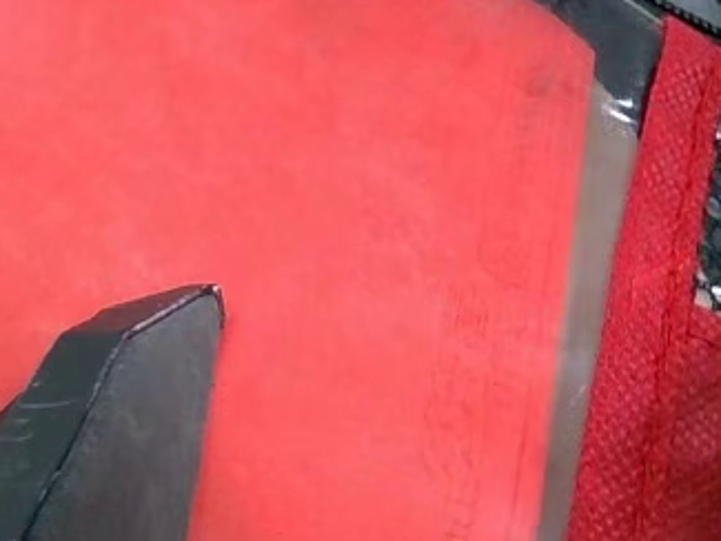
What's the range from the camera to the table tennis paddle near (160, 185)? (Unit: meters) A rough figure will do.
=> 0.12 m
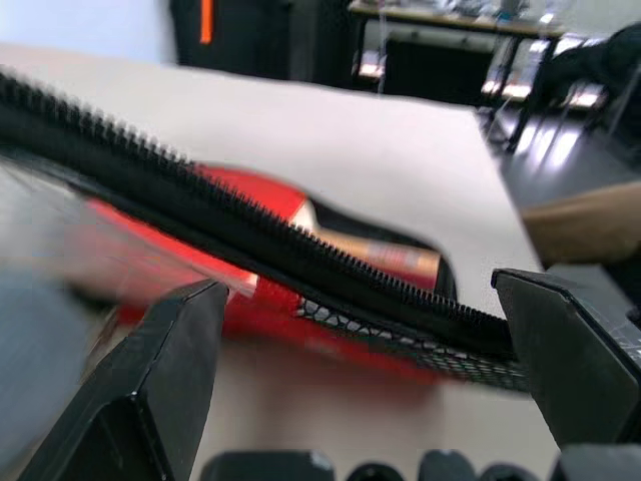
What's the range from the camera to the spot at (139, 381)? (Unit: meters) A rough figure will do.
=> 0.06 m
